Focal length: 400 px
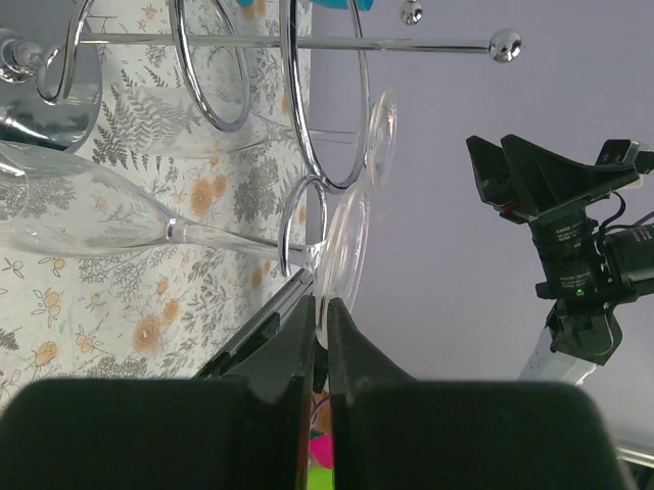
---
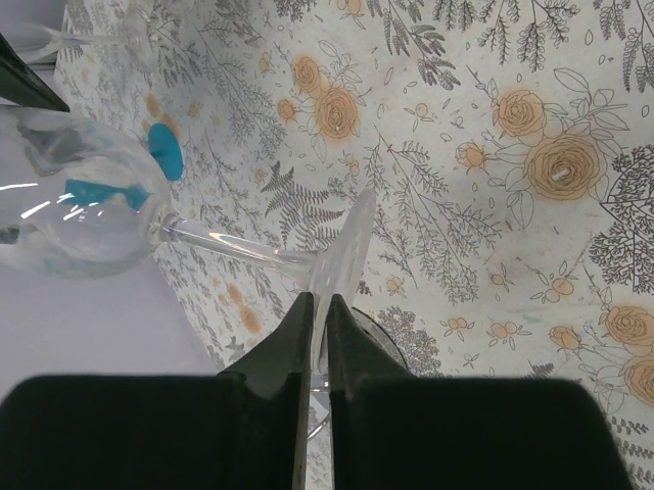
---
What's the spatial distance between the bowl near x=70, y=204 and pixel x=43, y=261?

2.4 cm.

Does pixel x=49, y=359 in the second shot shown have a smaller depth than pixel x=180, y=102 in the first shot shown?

No.

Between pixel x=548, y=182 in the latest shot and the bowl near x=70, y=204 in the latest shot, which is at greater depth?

Pixel x=548, y=182 in the latest shot.

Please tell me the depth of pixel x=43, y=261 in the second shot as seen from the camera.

14.5 cm.

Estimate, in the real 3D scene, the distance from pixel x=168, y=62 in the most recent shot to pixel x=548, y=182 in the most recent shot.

41.0 cm.

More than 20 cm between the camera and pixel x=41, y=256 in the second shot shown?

No.

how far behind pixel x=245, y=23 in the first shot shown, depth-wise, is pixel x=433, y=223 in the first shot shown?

32.2 cm.

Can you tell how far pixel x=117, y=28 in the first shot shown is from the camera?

33.7 cm.

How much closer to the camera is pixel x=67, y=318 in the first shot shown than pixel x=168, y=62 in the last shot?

10.9 cm.

